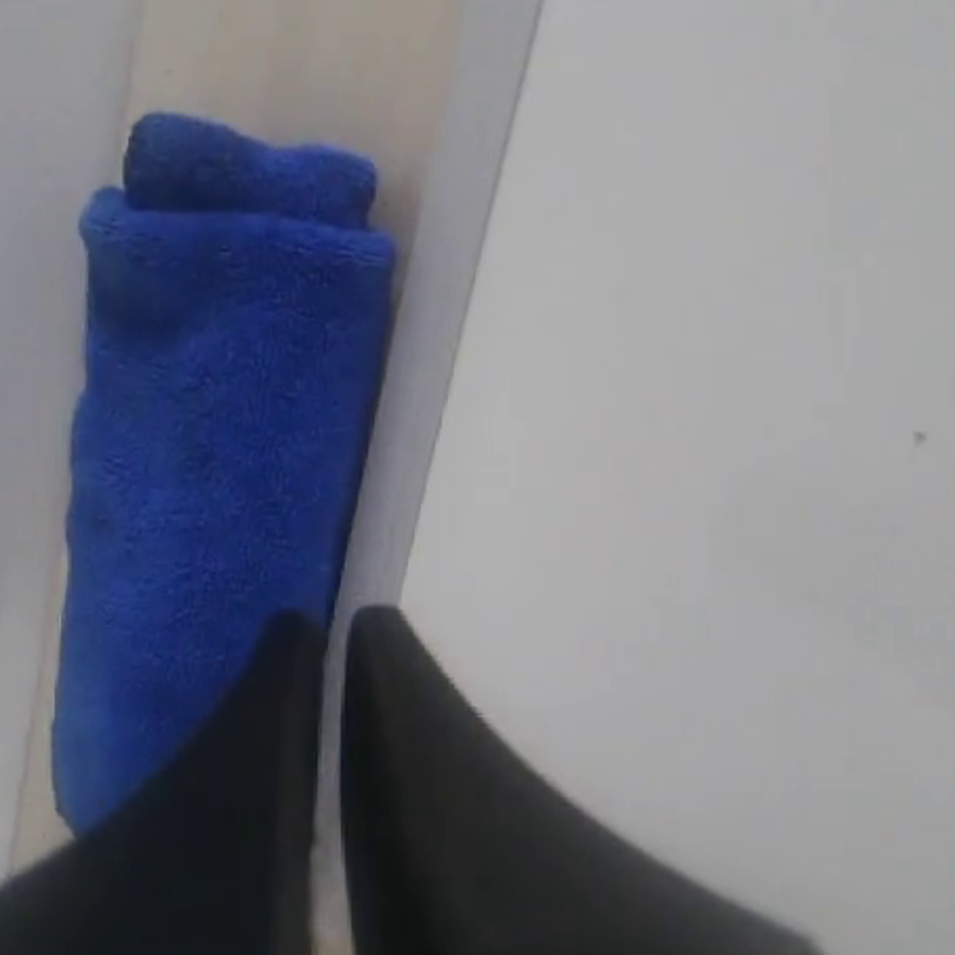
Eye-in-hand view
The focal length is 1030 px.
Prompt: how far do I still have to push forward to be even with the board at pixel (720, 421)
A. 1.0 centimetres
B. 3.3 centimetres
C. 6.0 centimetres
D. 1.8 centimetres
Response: C.

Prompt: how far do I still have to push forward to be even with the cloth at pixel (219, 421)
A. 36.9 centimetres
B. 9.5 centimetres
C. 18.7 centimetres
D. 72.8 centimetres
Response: B.

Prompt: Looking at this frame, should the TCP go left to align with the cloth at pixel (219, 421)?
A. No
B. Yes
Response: B.

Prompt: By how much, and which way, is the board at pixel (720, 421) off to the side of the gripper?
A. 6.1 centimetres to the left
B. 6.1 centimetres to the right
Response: B.

